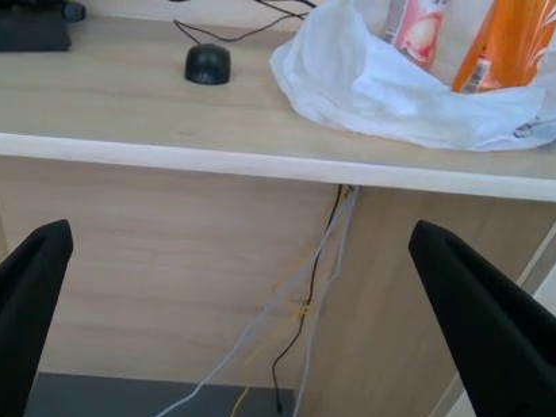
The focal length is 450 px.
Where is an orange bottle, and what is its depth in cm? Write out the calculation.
Location: (520, 25)
Opposite edges: (479, 32), (541, 59)
Span in the image = √((541 − 479)² + (59 − 32)²) = 68 px
Physical span ≈ 6.3 cm
Distance = focal length × physical span / span in the image = 450 × 6.3 / 68 = 41.7 cm
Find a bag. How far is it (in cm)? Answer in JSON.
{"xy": [355, 87], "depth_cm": 33.0}
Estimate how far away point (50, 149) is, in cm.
34.7
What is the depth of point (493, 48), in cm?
43.1
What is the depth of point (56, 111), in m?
0.39
